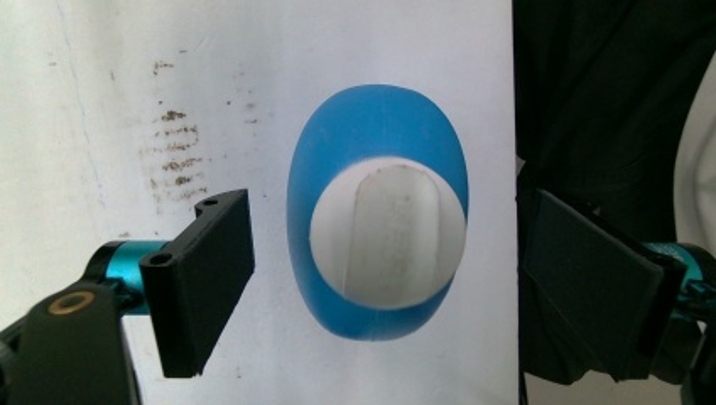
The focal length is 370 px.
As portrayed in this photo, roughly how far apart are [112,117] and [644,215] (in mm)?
399

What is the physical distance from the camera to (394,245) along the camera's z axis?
69mm

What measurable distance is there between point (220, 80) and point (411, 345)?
242 mm

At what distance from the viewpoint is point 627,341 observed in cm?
7.0

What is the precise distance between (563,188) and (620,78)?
8.9 cm

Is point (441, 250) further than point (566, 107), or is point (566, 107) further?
point (566, 107)

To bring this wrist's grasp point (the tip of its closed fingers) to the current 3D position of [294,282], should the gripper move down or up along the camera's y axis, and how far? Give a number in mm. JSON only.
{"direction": "down", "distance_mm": 53}

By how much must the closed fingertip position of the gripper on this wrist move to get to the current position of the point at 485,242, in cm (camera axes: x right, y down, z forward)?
(8.6, 2.2, 16.1)

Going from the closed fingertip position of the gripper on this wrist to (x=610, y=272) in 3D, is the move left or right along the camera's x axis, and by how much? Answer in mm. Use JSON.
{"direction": "right", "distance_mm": 42}

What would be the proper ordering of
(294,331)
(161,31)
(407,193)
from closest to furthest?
(407,193) < (161,31) < (294,331)

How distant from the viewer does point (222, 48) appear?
9.72 inches

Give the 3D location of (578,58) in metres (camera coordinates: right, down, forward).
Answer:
(0.170, -0.111, 0.280)

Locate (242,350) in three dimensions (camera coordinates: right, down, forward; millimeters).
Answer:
(-90, 115, 285)

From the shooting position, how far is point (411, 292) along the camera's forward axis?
0.075 m

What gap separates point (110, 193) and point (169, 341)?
0.240 metres

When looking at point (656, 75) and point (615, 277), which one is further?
point (656, 75)

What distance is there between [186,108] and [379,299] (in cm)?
23.2

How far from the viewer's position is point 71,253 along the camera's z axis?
0.269 meters

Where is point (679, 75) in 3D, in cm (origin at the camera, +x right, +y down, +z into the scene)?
(22.7, -9.0, 25.7)

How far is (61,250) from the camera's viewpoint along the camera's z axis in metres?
0.268

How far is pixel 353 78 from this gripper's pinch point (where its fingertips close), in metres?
0.168

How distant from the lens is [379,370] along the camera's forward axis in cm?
29.1

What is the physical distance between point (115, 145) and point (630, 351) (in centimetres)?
29.9

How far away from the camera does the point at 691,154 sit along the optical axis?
254 millimetres

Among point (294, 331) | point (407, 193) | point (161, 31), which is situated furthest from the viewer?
point (294, 331)

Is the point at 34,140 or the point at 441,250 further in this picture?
the point at 34,140

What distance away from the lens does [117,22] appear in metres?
0.243
